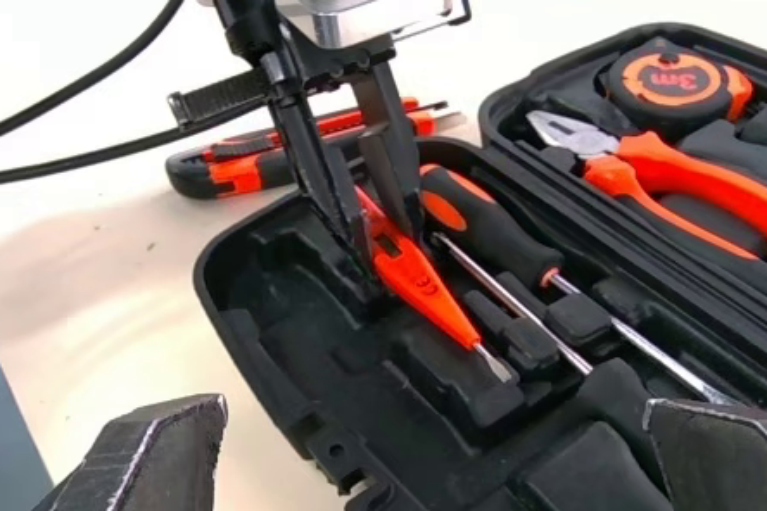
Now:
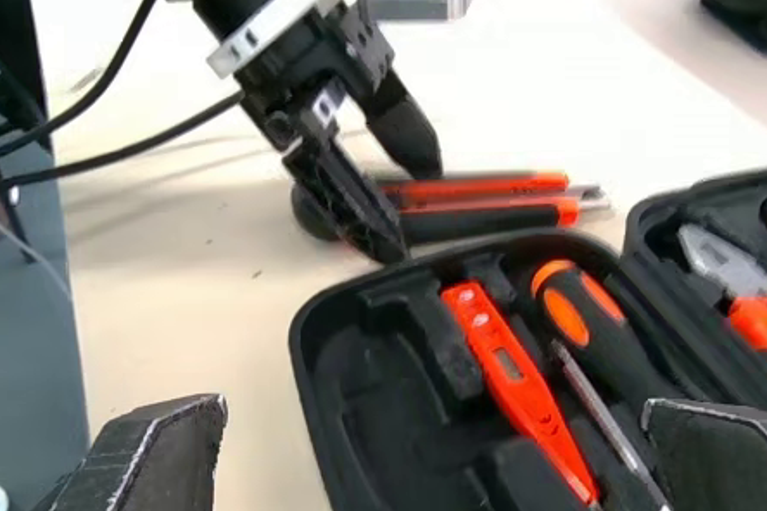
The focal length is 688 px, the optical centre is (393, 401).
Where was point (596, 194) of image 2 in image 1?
[445, 105]
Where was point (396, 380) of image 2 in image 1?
[303, 304]
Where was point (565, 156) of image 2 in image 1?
[414, 79]
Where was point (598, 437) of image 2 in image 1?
[491, 303]
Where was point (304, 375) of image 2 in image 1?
[217, 314]
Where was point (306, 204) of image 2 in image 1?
[183, 170]
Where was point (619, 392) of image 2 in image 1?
[501, 264]
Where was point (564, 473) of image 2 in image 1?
[468, 338]
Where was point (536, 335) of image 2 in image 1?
[418, 232]
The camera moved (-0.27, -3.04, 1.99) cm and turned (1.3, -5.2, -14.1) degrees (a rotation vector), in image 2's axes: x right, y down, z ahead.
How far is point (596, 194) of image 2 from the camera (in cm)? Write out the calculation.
In image 1: (445, 105)
Lens distortion: small
With the camera's turn undone = (445, 105) rotated by (-1.3, 5.2, 14.1) degrees = (577, 148)
Parallax in y = 148 - 194 = -46 px
Pixels from centre = 148 - 401 = -253 px
Depth = (focal length * move down - pixels from centre * move ahead) / parallax = (688 * (-3.04) - (-253) * 1.99) / (-46) = (-2091.52 - (-503.47)) / (-46) = -1588.05 / (-46) = 34.5 cm
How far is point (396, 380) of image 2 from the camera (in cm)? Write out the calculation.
In image 1: (303, 304)
Lens distortion: small
With the camera's turn undone = (303, 304) rotated by (-1.3, 5.2, 14.1) degrees = (390, 309)
Parallax in y = 309 - 380 = -71 px
Pixels from centre = 309 - 401 = -92 px
Depth = (focal length * move down - pixels from centre * move ahead) / parallax = (688 * (-3.04) - (-92) * 1.99) / (-71) = (-2091.52 - (-183.08)) / (-71) = -1908.44 / (-71) = 26.9 cm
